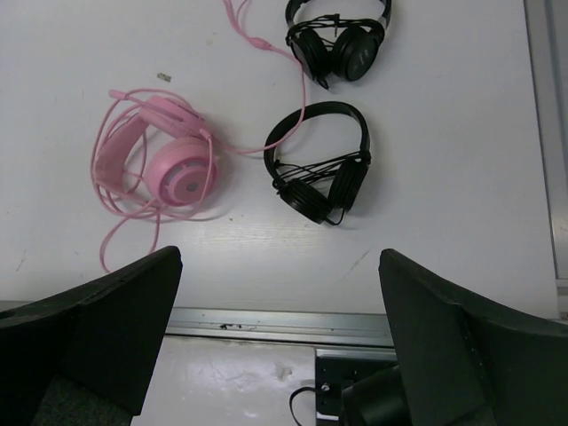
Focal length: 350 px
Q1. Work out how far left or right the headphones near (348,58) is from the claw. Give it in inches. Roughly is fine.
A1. 3 in to the right

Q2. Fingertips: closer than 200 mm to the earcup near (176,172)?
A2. no

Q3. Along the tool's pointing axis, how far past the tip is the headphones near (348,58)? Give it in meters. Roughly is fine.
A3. 0.36 m

